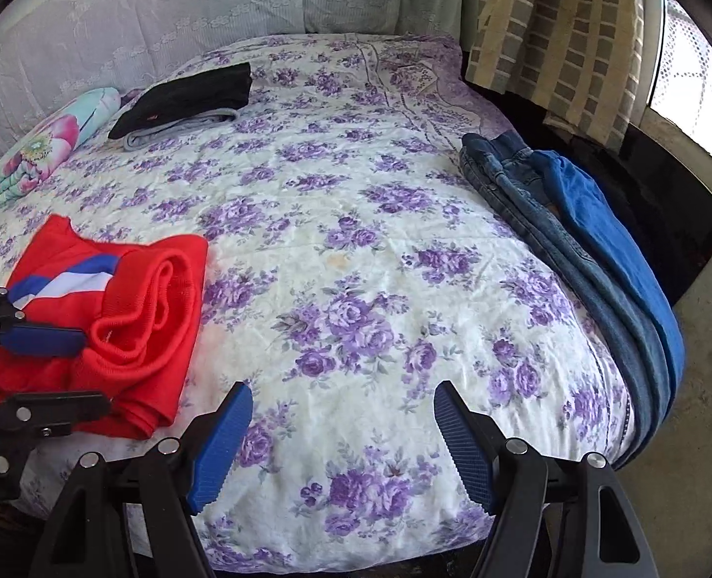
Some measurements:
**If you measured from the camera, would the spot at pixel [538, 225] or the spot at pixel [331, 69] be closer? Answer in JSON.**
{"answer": "spot at pixel [538, 225]"}

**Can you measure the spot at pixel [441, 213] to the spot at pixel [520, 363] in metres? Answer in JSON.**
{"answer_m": 0.16}

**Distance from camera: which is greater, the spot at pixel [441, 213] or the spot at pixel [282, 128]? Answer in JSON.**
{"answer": "spot at pixel [282, 128]"}

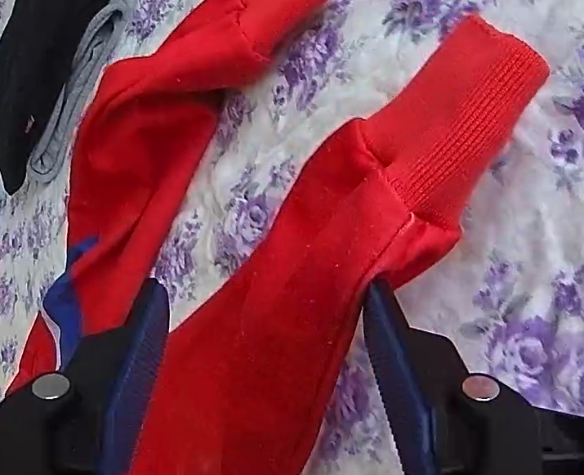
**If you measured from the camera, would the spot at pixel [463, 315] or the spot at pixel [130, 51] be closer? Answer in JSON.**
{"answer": "spot at pixel [463, 315]"}

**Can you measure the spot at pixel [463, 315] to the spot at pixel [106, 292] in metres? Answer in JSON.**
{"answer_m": 0.28}

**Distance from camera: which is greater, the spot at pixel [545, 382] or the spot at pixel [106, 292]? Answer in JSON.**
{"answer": "spot at pixel [106, 292]"}

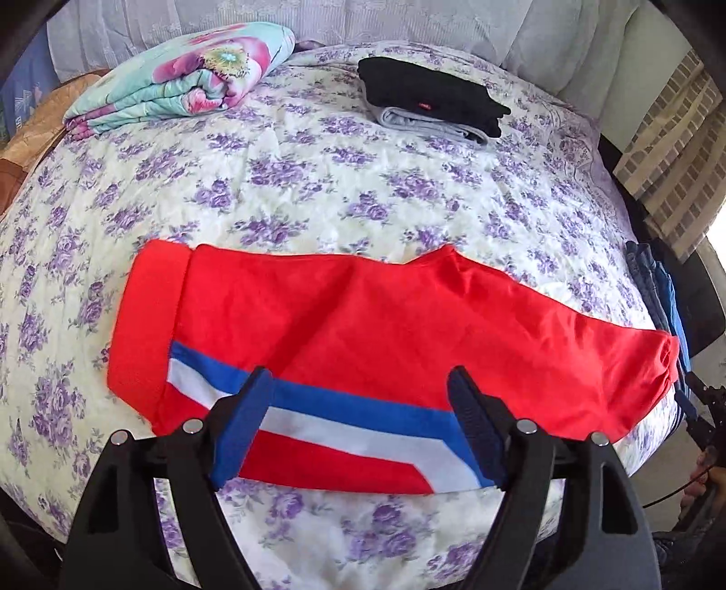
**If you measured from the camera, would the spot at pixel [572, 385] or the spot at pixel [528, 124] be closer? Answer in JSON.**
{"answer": "spot at pixel [572, 385]"}

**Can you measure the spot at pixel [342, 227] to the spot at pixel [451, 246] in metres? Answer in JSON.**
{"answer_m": 0.10}

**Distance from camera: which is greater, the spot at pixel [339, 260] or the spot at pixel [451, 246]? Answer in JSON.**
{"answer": "spot at pixel [451, 246]"}

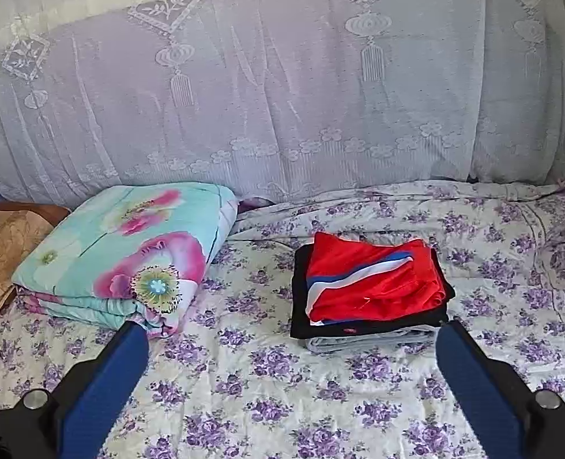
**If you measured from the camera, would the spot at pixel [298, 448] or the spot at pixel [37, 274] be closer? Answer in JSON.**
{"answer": "spot at pixel [298, 448]"}

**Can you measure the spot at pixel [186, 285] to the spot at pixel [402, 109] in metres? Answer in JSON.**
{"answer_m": 0.58}

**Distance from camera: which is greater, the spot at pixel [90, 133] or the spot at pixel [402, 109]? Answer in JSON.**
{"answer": "spot at pixel [90, 133]"}

